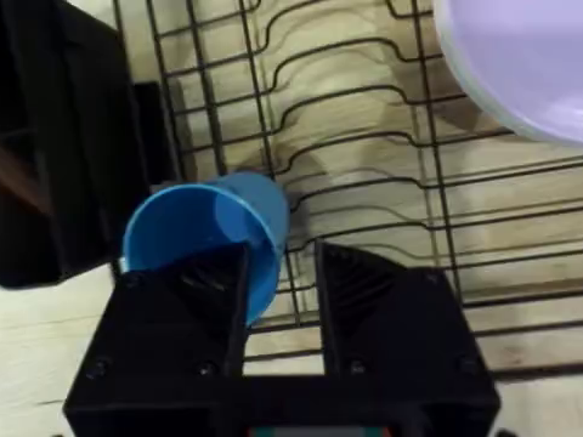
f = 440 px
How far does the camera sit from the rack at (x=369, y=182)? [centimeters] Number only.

31.6

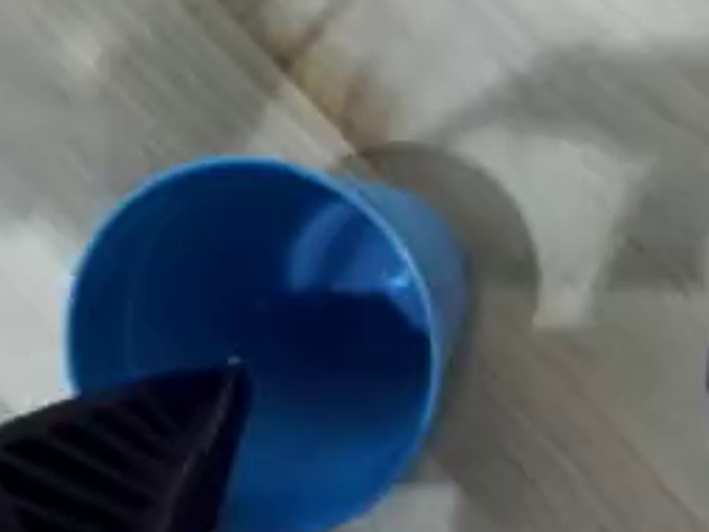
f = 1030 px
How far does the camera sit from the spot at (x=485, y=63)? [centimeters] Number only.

28.6

